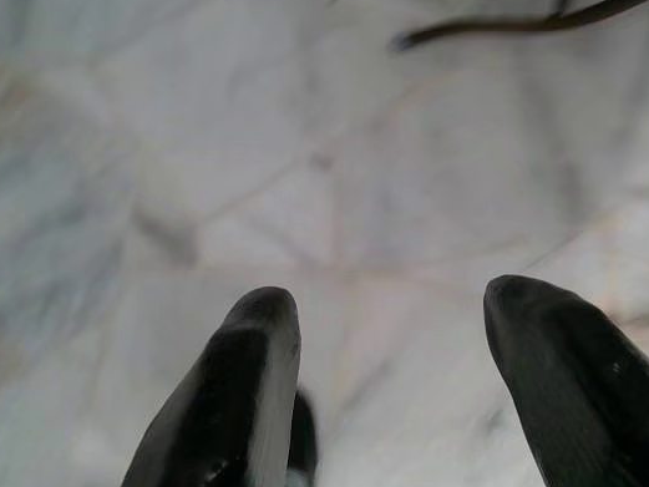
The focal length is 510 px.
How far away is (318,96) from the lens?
2.715 feet

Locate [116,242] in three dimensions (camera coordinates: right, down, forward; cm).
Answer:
(-31.3, -0.1, 77.4)

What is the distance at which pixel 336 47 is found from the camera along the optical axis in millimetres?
842

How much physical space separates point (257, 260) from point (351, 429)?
0.880 feet

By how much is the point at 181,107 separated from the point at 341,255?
1.199 feet

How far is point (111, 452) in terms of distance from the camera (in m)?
0.663

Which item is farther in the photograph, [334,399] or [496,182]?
[496,182]

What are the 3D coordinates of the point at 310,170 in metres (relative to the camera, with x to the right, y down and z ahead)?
(-0.021, -0.115, 0.798)

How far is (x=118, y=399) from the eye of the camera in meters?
0.680

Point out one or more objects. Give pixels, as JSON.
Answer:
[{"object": "black cable", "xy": [544, 21]}]

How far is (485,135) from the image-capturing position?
0.813 meters

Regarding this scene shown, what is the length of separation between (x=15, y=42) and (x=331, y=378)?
76.2cm

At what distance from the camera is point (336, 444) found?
0.657 m

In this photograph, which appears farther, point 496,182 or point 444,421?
point 496,182

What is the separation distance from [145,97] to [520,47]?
0.630 m

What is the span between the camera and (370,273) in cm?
73.3

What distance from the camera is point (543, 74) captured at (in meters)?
0.828
